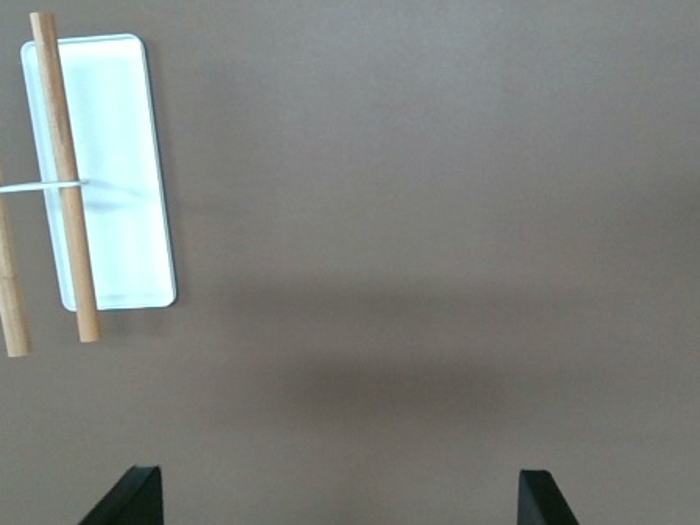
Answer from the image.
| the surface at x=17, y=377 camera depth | 60.1 cm |
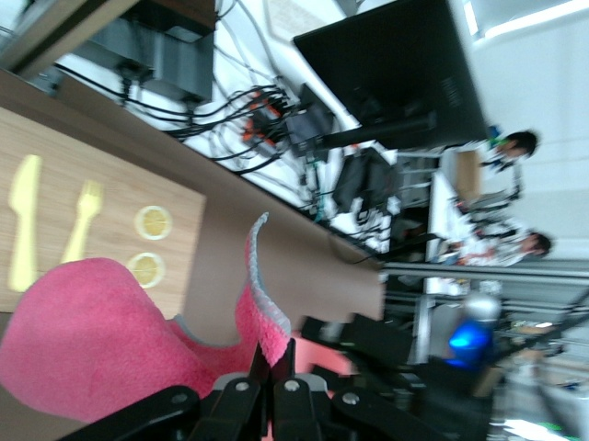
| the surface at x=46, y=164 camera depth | 48.1 cm |
